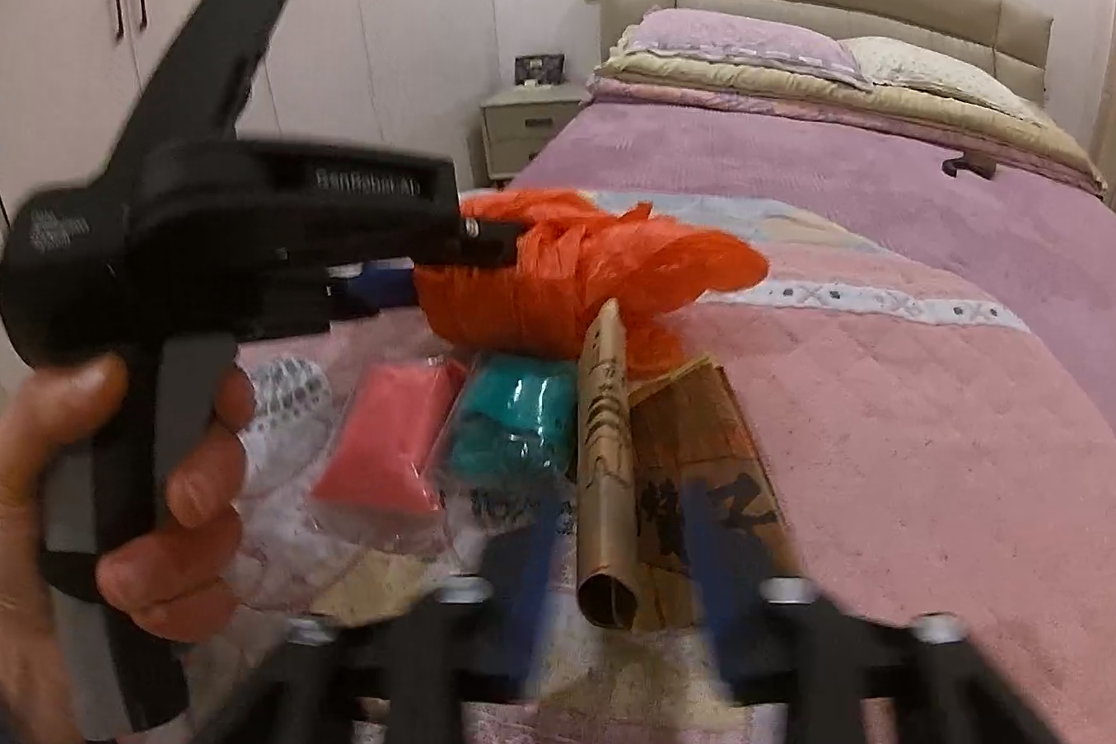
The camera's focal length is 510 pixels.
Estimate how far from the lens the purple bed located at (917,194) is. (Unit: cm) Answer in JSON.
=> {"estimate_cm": 83.2}
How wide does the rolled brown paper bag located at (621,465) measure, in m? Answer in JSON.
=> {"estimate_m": 0.014}
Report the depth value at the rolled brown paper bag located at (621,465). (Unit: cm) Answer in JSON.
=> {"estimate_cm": 12.4}
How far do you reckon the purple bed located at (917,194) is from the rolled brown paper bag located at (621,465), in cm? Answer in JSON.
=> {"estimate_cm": 98.1}
